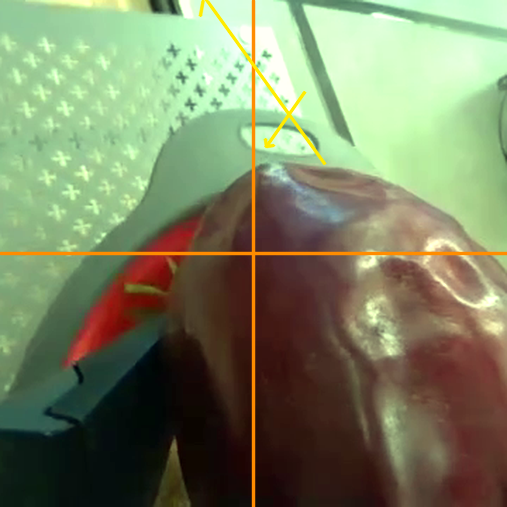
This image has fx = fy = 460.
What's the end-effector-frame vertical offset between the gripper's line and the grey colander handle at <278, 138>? Up 0.035 meters
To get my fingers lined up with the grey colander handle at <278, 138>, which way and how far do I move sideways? Left 0.016 meters
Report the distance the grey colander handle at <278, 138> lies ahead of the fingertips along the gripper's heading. 0.079 meters
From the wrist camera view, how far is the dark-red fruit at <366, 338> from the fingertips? 0.049 meters
